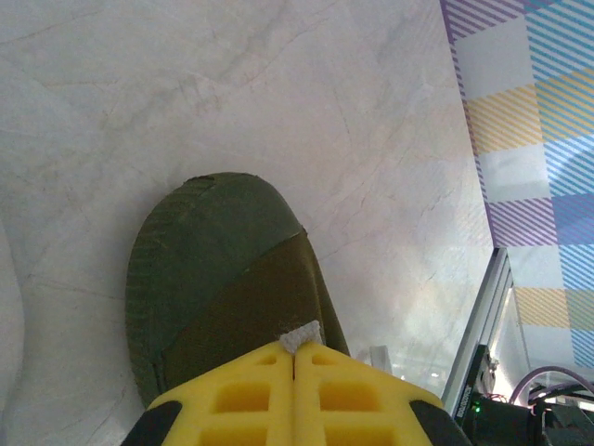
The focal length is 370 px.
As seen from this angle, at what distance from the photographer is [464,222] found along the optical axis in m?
0.469

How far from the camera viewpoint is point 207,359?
0.132m

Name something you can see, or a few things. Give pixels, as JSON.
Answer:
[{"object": "cream lace", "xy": [300, 335]}]

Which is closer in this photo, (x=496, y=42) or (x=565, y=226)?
(x=496, y=42)

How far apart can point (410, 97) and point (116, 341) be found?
1.112 ft

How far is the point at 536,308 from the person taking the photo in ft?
2.141

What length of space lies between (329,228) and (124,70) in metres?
0.154

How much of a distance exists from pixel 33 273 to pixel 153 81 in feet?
0.303

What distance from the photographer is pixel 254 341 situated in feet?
0.450

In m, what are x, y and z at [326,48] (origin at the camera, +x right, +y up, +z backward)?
(0.025, 0.126, -0.260)

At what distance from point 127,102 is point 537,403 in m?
0.474

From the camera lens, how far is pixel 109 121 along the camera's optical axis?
14.6cm

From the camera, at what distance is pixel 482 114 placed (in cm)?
54.9

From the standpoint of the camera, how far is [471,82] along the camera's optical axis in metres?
0.535

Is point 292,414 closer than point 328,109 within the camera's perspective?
Yes

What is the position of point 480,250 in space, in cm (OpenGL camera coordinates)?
(26.7, -3.7, -51.2)

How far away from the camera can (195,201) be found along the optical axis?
131 millimetres

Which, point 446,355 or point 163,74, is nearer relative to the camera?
point 163,74
